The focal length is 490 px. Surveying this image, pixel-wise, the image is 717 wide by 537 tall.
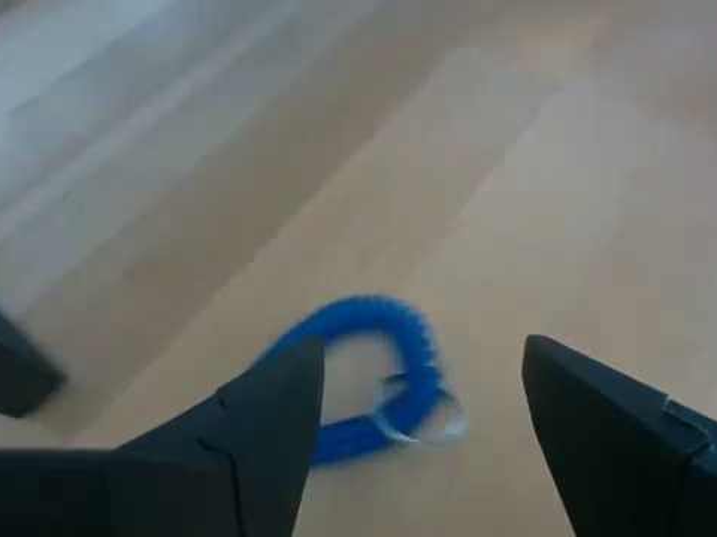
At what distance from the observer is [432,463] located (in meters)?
0.132

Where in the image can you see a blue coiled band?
[374,372]

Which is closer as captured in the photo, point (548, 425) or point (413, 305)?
point (548, 425)

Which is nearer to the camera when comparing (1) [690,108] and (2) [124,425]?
(2) [124,425]

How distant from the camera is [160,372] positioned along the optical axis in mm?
152

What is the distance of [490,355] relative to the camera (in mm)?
146

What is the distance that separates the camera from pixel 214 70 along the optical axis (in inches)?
8.82

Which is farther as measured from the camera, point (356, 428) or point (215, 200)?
point (215, 200)

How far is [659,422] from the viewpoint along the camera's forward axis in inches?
2.55

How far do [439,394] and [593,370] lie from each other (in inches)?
2.36

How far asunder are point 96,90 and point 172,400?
0.156m

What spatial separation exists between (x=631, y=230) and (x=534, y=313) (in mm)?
49

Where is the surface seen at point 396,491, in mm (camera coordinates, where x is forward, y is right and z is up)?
(129, 10, -60)

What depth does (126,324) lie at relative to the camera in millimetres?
162

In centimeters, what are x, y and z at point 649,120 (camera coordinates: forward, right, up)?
(18.7, 11.6, 5.9)

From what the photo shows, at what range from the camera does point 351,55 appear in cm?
22.1

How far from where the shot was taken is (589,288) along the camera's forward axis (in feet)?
0.504

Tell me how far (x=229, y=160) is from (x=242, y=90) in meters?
0.041
